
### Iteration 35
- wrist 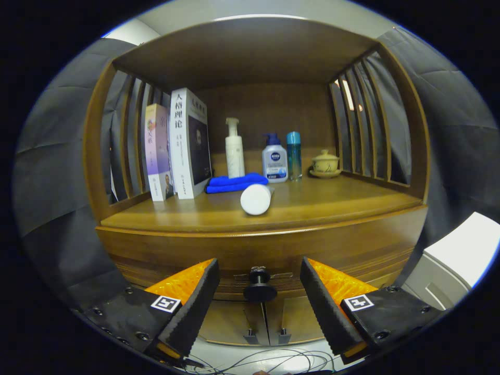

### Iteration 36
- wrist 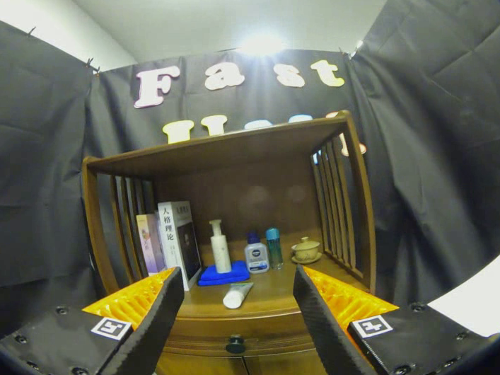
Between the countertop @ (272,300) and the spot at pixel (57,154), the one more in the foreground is the countertop @ (272,300).
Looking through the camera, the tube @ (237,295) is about 41 centimeters away.
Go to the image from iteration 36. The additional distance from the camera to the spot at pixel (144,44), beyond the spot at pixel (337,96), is 104 centimeters.
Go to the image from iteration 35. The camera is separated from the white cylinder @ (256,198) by 20 centimeters.
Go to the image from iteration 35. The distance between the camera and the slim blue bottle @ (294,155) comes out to 41 centimeters.
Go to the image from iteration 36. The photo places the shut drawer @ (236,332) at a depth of 36 centimeters.
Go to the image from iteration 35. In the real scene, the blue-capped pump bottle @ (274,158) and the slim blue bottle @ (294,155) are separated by 6 centimeters, point to point.
